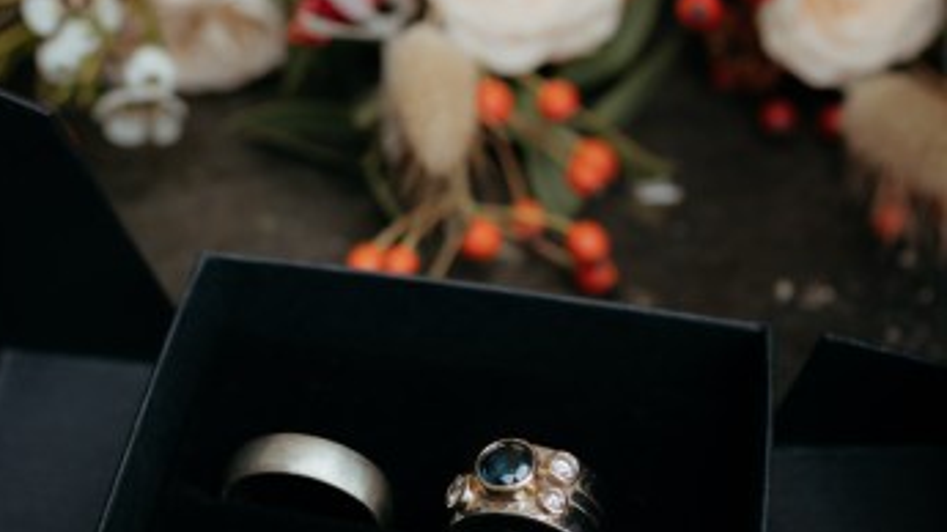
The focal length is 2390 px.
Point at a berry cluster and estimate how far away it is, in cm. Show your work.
Location: (520, 204)
Endpoints: (358, 270), (602, 138)
Span in the image = √((602 − 358)² + (270 − 138)²) = 277 px
Actual span ≈ 5.0 cm
Depth = focal length × actual span ÷ span in the image = 2390 × 5.0 ÷ 277 = 43.1 cm
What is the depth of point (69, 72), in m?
0.431
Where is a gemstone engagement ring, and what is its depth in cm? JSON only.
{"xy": [528, 508], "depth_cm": 36.1}
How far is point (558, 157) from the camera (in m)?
0.438
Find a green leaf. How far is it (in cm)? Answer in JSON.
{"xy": [624, 37], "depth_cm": 45.3}
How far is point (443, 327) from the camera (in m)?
0.385
